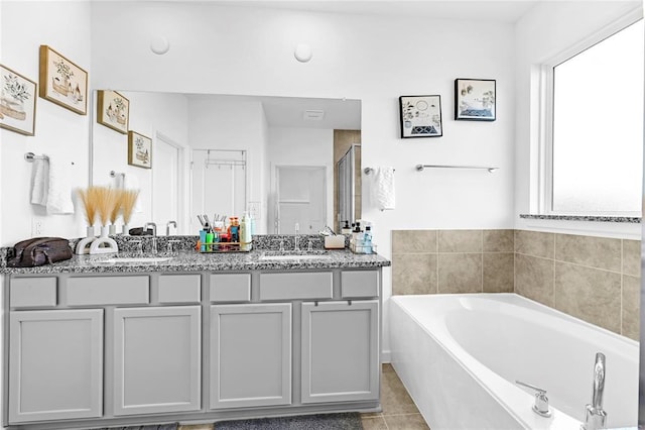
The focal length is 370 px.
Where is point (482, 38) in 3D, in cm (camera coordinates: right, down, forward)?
(119, -131, 276)

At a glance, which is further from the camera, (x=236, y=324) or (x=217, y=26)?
(x=217, y=26)

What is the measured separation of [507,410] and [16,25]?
2.79 metres

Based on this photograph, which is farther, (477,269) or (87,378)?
(477,269)

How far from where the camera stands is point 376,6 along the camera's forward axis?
257cm

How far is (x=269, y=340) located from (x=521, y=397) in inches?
46.6

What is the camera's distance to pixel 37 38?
79.8 inches

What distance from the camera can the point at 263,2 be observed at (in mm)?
2520

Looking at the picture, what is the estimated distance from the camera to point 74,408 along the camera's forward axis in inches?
72.9

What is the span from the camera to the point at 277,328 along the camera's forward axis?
197cm

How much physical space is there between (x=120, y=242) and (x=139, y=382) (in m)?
0.95

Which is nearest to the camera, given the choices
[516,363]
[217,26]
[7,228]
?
[7,228]

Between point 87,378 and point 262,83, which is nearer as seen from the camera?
point 87,378

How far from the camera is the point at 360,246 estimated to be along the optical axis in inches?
93.8

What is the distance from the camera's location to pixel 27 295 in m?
1.80

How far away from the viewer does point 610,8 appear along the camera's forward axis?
1991mm

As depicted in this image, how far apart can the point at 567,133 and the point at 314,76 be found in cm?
175

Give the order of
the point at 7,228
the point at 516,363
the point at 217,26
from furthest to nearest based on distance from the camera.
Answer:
the point at 217,26 > the point at 516,363 > the point at 7,228

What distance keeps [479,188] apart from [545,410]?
1832 millimetres

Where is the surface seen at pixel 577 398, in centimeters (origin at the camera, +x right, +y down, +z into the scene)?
(126, 91, 183)

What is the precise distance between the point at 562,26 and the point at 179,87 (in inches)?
98.9

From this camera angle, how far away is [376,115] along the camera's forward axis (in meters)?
2.67

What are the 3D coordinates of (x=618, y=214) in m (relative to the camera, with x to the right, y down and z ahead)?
(1.64, 0.00, 2.05)
